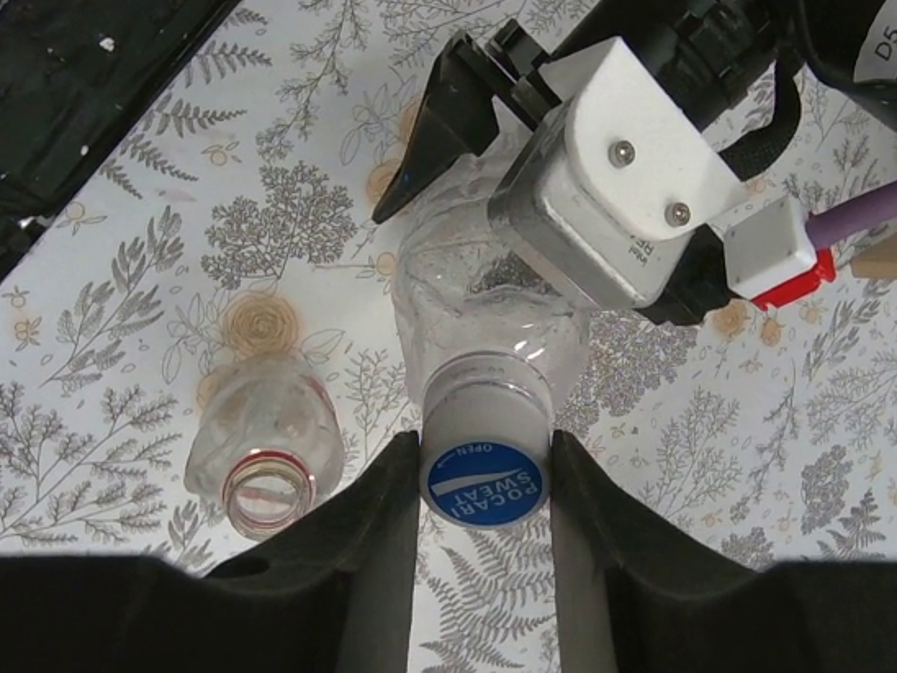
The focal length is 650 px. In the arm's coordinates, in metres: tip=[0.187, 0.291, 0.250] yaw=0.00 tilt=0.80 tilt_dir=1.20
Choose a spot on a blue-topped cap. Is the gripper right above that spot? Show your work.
Blue-topped cap: at (485, 485)
Going straight down, the gripper lands at: (487, 446)
Error right in the image ≈ -0.006 m
Error up in the image ≈ -0.003 m
Image right, in the arm's axes = (cos(yaw), sin(yaw)) = (cos(0.00), sin(0.00)) = (1.000, 0.000)
Image up, in the arm's axes = (-sin(yaw), cos(yaw)) = (0.000, 1.000)
Move = error right * image right + error up * image up = -0.006 * (1.000, 0.000) + (-0.003) * (0.000, 1.000) = (-0.006, -0.003) m
New position = tip + move = (0.187, 0.291) + (-0.006, -0.003) = (0.181, 0.288) m
Distance to move = sqrt((-0.006)^2 + (-0.003)^2) = 0.007 m
Lined up (within 0.02 m)? 0.007 < 0.02, so yes
